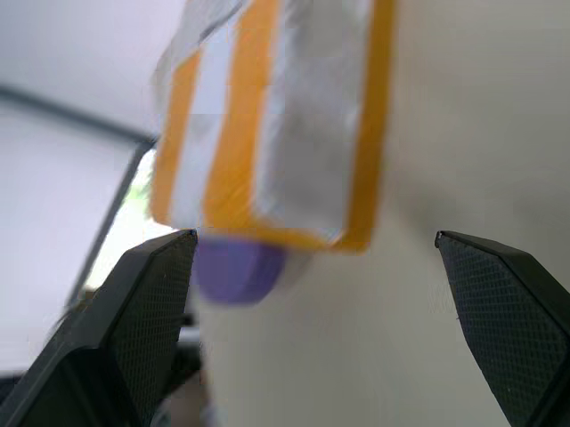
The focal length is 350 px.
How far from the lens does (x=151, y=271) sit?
0.229 ft

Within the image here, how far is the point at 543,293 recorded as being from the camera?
6.5 centimetres

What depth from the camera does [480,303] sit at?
8.1 centimetres

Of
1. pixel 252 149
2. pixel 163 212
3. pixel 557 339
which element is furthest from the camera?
pixel 163 212

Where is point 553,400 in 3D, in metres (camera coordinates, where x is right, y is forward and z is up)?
(0.047, 0.061, -0.032)

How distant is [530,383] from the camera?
0.211 ft

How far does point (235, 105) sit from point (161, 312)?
178 millimetres

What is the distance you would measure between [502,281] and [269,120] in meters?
0.154

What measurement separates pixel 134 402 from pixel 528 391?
0.072 meters

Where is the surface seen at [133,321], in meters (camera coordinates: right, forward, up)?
(-0.027, 0.062, -0.019)

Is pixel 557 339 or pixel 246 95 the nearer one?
pixel 557 339

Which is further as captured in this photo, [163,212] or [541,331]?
[163,212]

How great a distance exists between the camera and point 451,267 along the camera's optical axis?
3.72 inches

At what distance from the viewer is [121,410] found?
6.1cm

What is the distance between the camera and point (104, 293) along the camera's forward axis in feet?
0.208

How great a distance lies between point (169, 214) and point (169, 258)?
0.204 m

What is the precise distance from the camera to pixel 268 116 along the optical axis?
0.658ft

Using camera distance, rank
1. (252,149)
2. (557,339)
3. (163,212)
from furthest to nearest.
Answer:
(163,212) > (252,149) > (557,339)

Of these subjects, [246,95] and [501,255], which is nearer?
[501,255]

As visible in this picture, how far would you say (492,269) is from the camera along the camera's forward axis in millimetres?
76

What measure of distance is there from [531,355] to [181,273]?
0.245ft

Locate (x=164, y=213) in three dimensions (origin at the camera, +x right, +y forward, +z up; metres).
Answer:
(-0.096, 0.283, 0.002)
